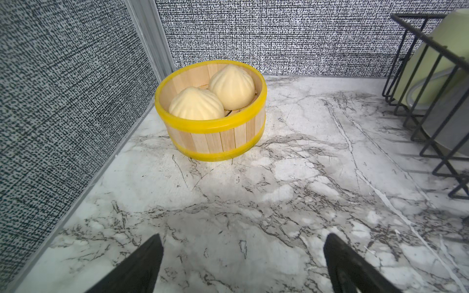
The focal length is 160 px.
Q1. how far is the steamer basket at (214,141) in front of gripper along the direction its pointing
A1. approx. 0.124 metres

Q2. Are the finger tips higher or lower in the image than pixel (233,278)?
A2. higher

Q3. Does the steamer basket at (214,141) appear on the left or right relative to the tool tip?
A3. left

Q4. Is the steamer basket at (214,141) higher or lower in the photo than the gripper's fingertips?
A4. higher

